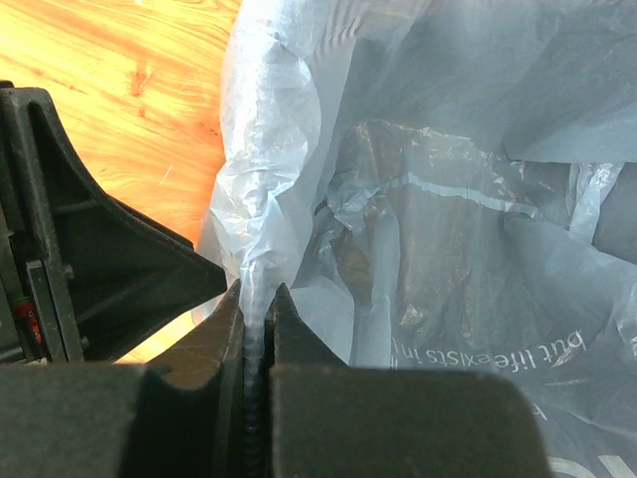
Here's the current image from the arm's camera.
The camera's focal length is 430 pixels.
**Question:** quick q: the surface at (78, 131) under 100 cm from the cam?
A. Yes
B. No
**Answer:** A

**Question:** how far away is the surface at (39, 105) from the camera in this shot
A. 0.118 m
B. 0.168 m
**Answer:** A

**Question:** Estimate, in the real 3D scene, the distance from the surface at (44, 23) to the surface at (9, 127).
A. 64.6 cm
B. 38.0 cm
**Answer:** B

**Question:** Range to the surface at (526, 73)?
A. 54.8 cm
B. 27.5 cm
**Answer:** B

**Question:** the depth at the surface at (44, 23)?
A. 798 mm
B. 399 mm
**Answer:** B

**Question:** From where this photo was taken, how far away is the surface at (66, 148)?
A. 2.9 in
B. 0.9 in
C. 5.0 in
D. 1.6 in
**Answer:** C

